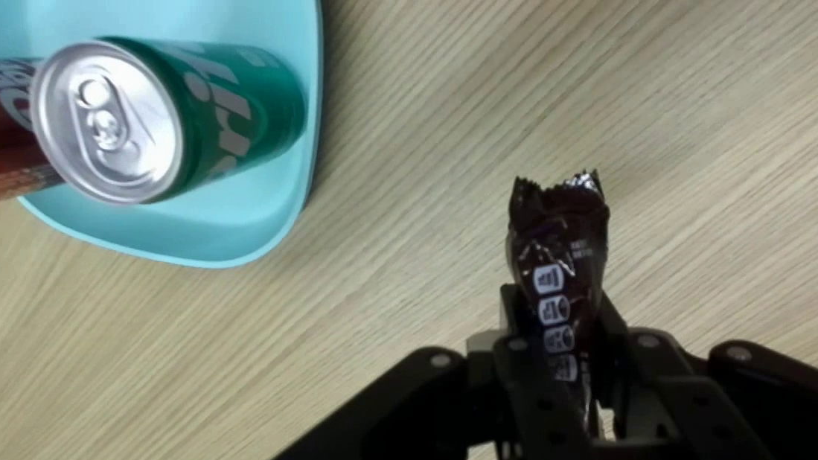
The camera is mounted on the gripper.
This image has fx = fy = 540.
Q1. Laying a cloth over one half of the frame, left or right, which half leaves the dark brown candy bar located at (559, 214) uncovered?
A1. Left

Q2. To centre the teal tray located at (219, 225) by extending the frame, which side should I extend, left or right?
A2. Left

